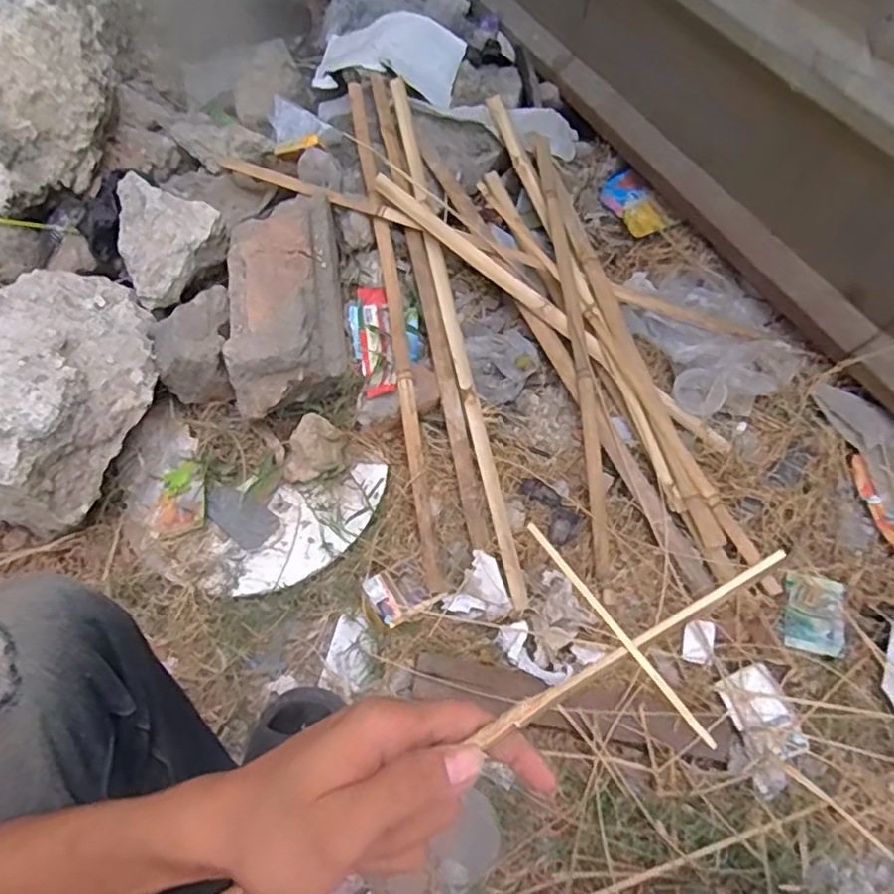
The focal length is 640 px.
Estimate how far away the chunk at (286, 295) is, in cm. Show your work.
Edges: (276, 205), (299, 403)
Actual span ≈ 28.9 cm
Span in the image = √((299 − 276)² + (403 − 205)²) = 199 px
Distance from the camera = focal length × actual span / span in the image = 640 × 28.9 / 199 = 92.9 cm
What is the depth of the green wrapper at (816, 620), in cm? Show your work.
Edges: (812, 574), (812, 655)
Actual span ≈ 9.9 cm
Span in the image = 655 − 574 = 81 px
Distance from the camera = focal length × actual span / span in the image = 640 × 9.9 / 81 = 78.2 cm
